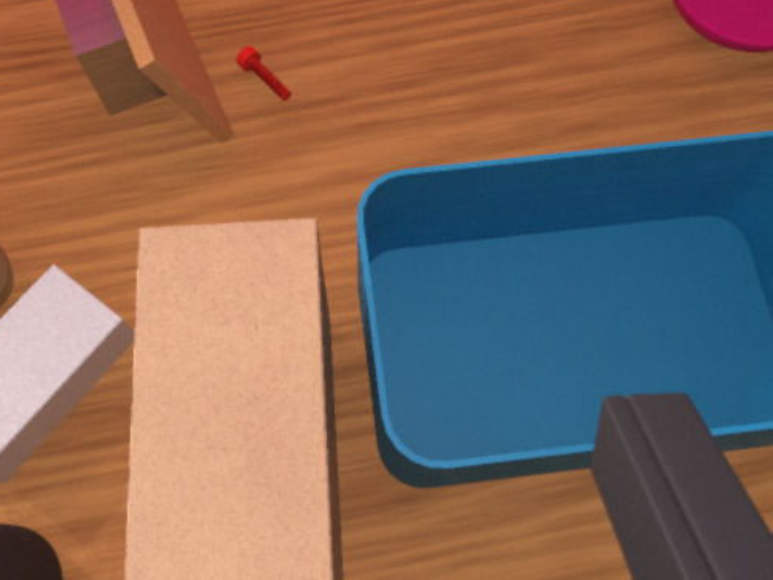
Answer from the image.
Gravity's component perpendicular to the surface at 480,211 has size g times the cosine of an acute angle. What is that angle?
90 deg

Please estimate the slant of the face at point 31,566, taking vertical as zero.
1 deg

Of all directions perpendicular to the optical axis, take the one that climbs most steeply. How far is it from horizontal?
19 deg

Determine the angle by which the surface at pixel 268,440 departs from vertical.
90 deg

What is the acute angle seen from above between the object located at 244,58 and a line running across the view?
47 deg

